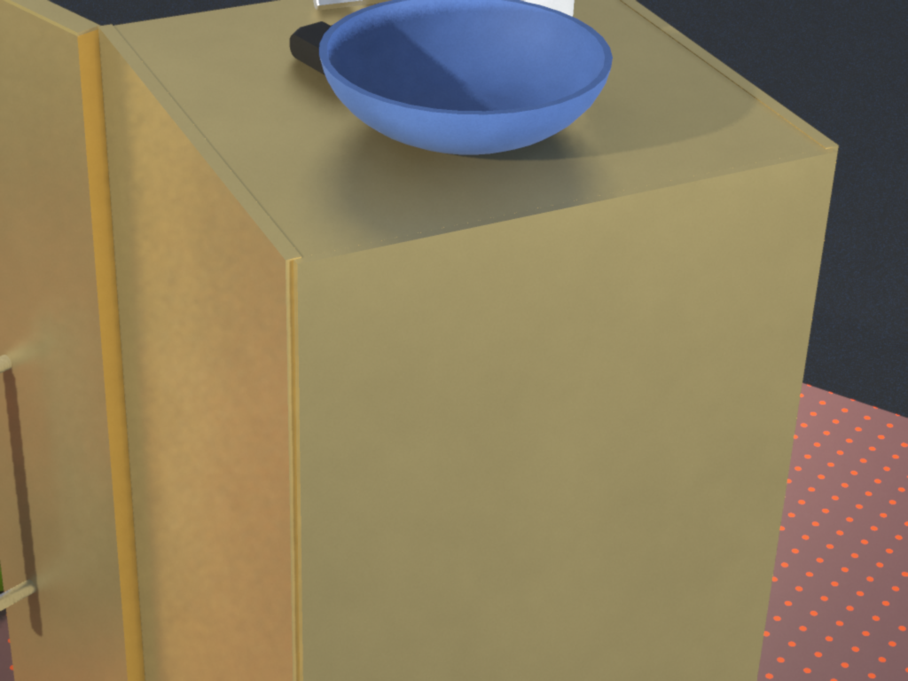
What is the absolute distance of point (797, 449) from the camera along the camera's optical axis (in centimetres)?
156.1

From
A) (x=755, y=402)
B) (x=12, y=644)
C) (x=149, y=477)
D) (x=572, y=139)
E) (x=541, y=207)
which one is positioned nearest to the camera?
(x=541, y=207)

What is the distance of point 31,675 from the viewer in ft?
3.655

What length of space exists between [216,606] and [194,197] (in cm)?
20.4

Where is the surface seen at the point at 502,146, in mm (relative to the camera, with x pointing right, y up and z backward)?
(18, 72, -726)

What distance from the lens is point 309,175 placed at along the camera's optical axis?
730 millimetres

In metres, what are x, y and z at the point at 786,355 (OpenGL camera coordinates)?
(0.138, -0.006, -0.806)

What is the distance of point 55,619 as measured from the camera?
1065mm

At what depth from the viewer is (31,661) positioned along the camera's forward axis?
1.107 m

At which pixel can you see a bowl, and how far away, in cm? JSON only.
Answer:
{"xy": [465, 72], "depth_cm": 79.7}

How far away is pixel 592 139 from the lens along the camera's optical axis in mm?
763

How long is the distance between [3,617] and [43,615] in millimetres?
301

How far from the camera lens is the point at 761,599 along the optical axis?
0.880 meters

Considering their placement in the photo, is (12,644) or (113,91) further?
(12,644)

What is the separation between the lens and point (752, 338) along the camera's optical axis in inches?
31.19

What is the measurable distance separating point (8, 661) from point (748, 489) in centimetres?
66.4

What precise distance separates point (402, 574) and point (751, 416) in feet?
0.538

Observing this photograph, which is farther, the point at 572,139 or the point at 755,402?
the point at 755,402
